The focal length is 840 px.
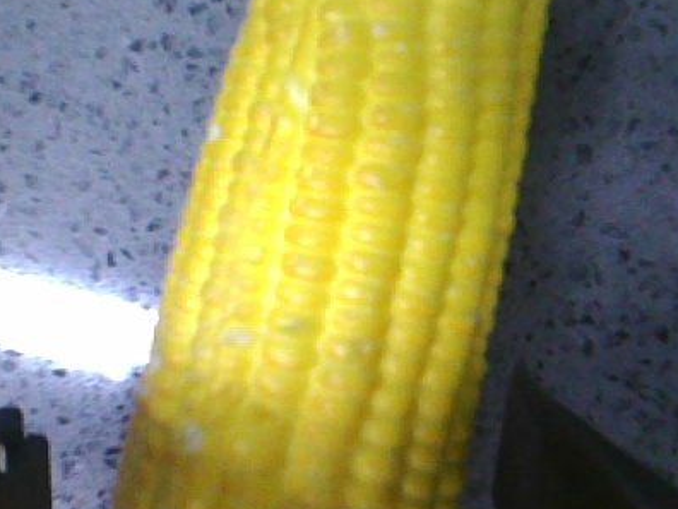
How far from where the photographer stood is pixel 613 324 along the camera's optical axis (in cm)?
16.0

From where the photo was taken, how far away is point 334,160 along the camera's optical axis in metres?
0.116

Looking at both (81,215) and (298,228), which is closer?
(298,228)

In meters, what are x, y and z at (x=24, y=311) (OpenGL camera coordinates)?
(-0.063, -0.011, -0.164)

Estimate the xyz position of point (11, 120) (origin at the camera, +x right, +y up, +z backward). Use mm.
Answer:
(-65, 27, -163)

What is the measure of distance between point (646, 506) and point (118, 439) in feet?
0.350

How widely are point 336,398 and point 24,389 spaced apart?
79 mm

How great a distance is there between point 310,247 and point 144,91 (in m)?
0.064

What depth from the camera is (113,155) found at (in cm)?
16.2

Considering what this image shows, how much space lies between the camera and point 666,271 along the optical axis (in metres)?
0.159

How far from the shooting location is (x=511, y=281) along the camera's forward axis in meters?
0.160

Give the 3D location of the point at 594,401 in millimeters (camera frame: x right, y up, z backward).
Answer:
(46, -27, -160)

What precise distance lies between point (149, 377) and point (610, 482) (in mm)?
66

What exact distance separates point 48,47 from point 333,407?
0.095 meters

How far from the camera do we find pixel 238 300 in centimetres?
11.7

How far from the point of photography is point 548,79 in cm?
15.8

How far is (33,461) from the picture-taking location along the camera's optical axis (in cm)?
10.6

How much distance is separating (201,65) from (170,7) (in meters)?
0.013

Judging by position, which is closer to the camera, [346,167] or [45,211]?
[346,167]

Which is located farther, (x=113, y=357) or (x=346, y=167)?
(x=113, y=357)

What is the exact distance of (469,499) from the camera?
0.161 meters
